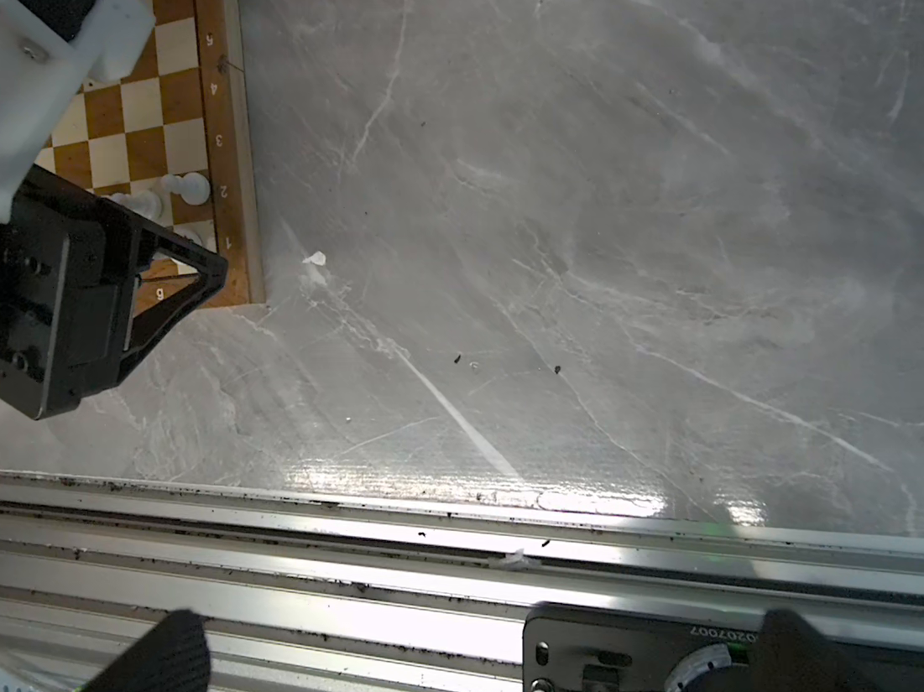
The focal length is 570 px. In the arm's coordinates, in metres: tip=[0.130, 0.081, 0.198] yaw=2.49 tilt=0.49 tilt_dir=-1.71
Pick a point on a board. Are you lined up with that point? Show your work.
Board: pixel (159, 124)
Spot straight below the gripper: (571, 407)
Offset right in the image ≈ -0.222 m
Offset up in the image ≈ 0.140 m
Image right, in the arm's axes = (cos(yaw), sin(yaw)) = (cos(2.49), sin(2.49)) = (-0.795, 0.606)
Image up, in the arm's axes = (-sin(yaw), cos(yaw)) = (-0.606, -0.795)
Move = offset right × image right + offset up × image up = -0.222 × (-0.795, 0.606) + 0.140 × (-0.606, -0.795) = (0.092, -0.246) m
Goal = tip + move = (0.130, 0.081) + (0.092, -0.246) = (0.222, -0.165) m
Distance to move = √(0.092² + (-0.246)²) = 0.263 m
Lined up (within 0.02 m)? 0.263 ≥ 0.02, so no
